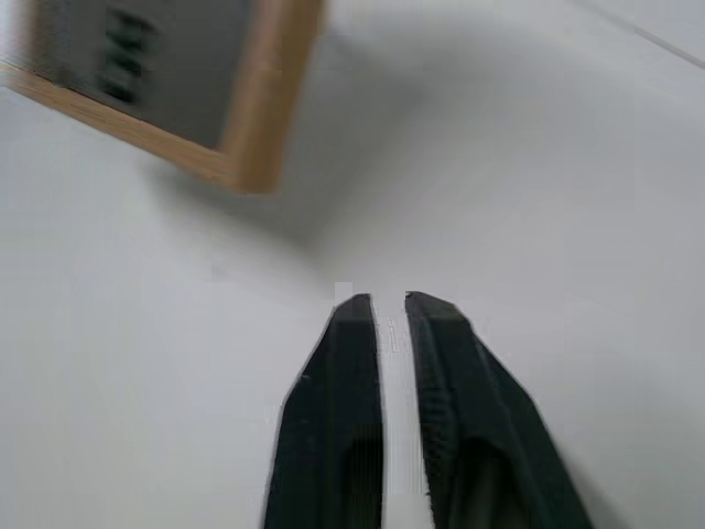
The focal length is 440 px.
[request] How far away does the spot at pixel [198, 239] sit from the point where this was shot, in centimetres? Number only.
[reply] 18.6
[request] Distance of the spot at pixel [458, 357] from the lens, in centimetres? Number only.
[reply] 7.0
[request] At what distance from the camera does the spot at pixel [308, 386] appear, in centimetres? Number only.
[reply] 6.8
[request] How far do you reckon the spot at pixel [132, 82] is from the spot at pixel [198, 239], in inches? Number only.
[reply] 2.7
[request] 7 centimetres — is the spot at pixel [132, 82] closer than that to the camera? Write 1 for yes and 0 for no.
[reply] 0
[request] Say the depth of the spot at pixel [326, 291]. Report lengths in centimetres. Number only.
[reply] 16.7
